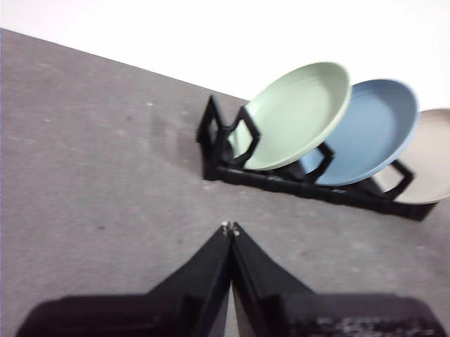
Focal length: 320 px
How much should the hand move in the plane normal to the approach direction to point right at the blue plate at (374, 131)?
Right 8.4 inches and down 1.6 inches
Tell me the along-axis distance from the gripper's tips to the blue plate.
13.6 inches
